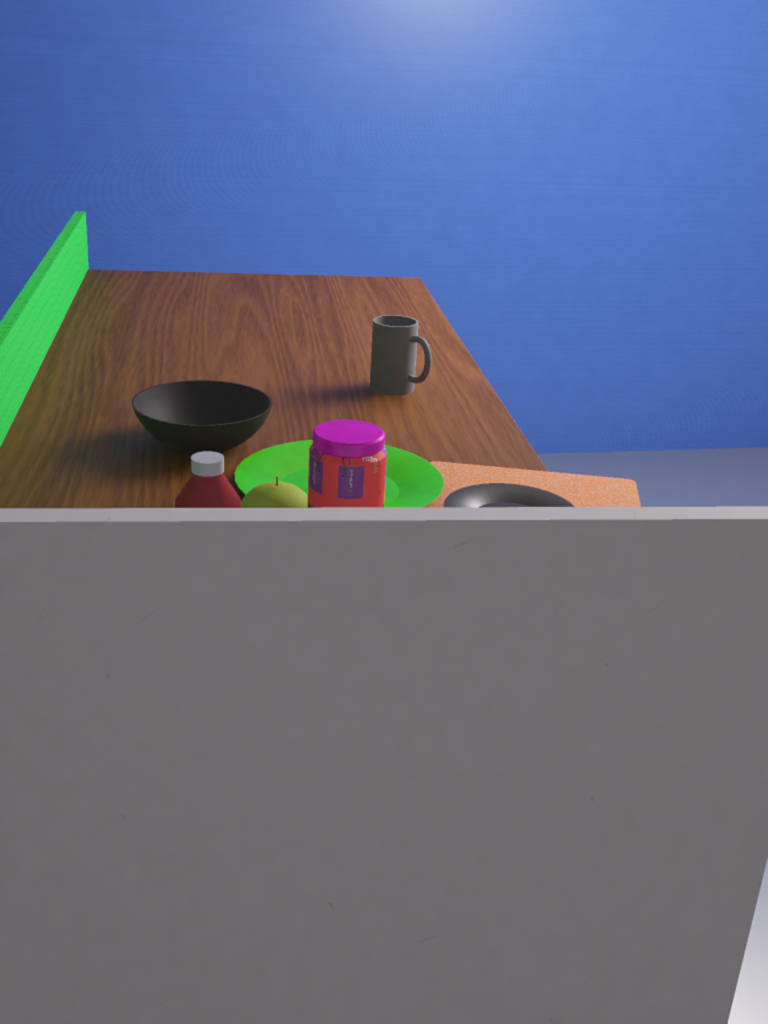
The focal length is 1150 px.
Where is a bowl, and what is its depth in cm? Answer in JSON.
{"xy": [202, 410], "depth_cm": 153.8}
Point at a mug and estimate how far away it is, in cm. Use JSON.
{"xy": [396, 355], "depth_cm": 167.9}
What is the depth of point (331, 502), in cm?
111.5
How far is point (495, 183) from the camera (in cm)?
357.1
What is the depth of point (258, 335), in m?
1.963
